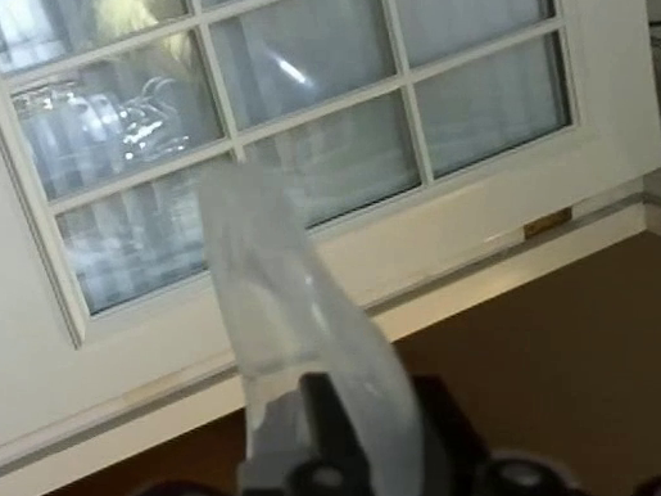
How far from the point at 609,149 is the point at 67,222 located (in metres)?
0.982

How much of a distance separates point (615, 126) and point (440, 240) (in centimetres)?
39.1

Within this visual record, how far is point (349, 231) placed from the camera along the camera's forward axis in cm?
157.4

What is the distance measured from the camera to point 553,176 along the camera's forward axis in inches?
68.53

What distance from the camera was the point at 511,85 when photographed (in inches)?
66.19

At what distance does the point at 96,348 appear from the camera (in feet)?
4.645

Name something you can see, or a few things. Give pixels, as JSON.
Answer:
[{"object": "pale translucent handle", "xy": [297, 311]}]

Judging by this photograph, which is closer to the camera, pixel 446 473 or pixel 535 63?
pixel 446 473

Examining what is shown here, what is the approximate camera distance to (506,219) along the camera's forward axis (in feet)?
5.628

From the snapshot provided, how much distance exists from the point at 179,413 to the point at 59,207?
0.400m

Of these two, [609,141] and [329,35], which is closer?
[329,35]

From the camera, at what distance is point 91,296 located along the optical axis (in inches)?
55.41

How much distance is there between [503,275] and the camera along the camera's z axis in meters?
1.749

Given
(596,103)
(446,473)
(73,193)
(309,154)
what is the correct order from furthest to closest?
(596,103), (309,154), (73,193), (446,473)

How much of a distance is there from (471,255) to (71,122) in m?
0.754

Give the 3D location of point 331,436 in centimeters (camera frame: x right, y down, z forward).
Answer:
(0.0, 2.8, 13.9)

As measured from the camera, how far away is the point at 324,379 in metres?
0.159

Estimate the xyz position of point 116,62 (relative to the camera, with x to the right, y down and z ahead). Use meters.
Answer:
(-0.306, -0.264, 1.332)
